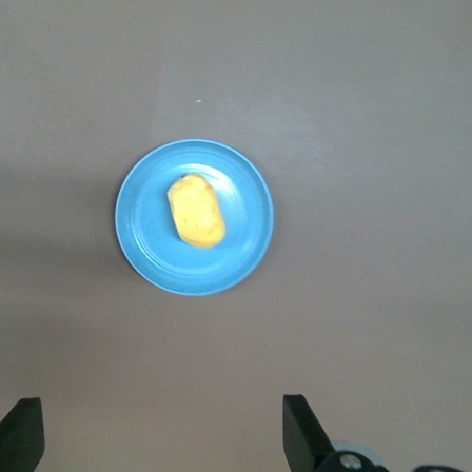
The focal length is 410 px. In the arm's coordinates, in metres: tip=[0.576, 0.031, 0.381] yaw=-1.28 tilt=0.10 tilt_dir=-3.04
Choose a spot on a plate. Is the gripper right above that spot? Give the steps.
Plate: at (246, 248)
Spot straight below the gripper: (183, 242)
Gap right in the image ~ 0.080 m
Gap up in the image ~ -0.013 m
Image right, in the arm's axes = (cos(yaw), sin(yaw)) = (cos(-1.28), sin(-1.28)) = (0.287, -0.958)
Image up, in the arm's axes = (-sin(yaw), cos(yaw)) = (0.958, 0.287)
Move = gap right * image right + gap up * image up = 0.080 * (0.287, -0.958) + (-0.013) * (0.958, 0.287) = (0.011, -0.080) m
Goal = tip + move = (0.576, 0.031) + (0.011, -0.080) = (0.587, -0.049) m
Length of the move = sqrt(0.011**2 + (-0.080)**2) = 0.081 m
Lined up (within 0.02 m)? 0.081 >= 0.02, so no
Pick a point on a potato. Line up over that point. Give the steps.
Potato: at (197, 211)
Spot straight below the gripper: (183, 242)
Gap right in the image ~ 0.017 m
Gap up in the image ~ 0.039 m
Image right, in the arm's axes = (cos(yaw), sin(yaw)) = (cos(-1.28), sin(-1.28)) = (0.287, -0.958)
Image up, in the arm's axes = (-sin(yaw), cos(yaw)) = (0.958, 0.287)
Move = gap right * image right + gap up * image up = 0.017 * (0.287, -0.958) + 0.039 * (0.958, 0.287) = (0.042, -0.005) m
Goal = tip + move = (0.576, 0.031) + (0.042, -0.005) = (0.618, 0.026) m
Length of the move = sqrt(0.042**2 + (-0.005)**2) = 0.042 m
Already lined up (within 0.02 m)? 0.042 >= 0.02, so no
